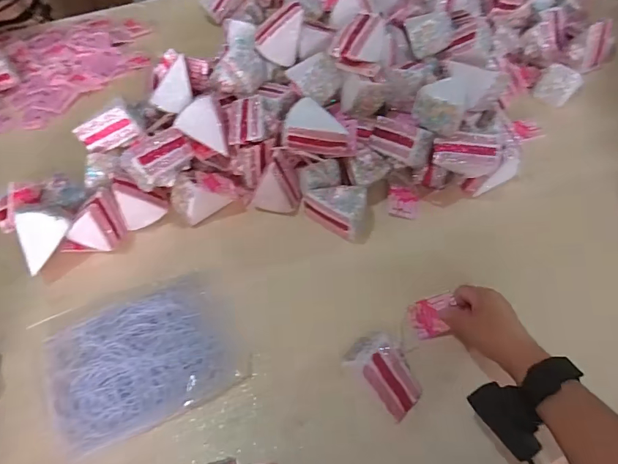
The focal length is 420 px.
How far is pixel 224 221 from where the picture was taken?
64.3 centimetres

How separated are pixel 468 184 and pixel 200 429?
1.696 ft

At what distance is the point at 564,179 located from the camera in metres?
0.697

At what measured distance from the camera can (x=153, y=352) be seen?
19.63 inches

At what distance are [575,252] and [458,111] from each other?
10.88 inches

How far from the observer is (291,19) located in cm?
63.5

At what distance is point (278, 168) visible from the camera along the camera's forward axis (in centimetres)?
60.2

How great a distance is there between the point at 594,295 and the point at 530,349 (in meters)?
0.238

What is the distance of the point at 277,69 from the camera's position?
2.282 feet

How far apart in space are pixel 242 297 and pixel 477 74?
470 mm

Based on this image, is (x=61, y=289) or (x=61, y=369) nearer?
(x=61, y=369)

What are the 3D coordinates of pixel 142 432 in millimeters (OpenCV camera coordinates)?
(-186, 223, 465)

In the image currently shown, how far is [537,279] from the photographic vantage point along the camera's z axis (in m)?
0.617

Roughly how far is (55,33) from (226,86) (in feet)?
2.029

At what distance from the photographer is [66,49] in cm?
90.2

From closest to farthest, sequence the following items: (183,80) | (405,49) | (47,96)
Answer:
(183,80)
(405,49)
(47,96)

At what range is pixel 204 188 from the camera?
1.968 feet

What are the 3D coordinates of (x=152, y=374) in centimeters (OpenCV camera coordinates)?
(-18.2, 16.6, 48.6)

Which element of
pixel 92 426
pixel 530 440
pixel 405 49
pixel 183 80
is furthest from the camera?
pixel 405 49

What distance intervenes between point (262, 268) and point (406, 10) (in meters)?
0.524

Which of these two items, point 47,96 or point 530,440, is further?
point 47,96

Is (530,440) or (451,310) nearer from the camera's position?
(530,440)

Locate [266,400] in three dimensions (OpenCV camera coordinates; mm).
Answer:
(-51, 200, 497)
